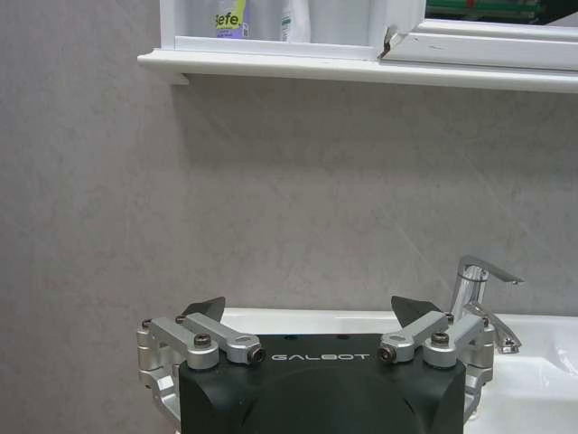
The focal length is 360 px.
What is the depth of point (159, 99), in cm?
54.8
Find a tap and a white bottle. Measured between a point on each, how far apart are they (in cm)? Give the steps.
Tap: at (474, 270), depth ≈ 51.6 cm
White bottle: at (295, 23), depth ≈ 48.0 cm
Gap across the image ≈ 43.1 cm
Depth gap = 51.6 - 48.0 = 3.6 cm
Straight-line distance = √(gap across the image² + depth gap²) = √(43.1² + 3.6²) = 43.3 cm
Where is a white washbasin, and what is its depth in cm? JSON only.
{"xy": [530, 398], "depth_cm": 53.0}
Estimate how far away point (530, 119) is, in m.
0.571
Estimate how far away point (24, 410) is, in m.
0.649
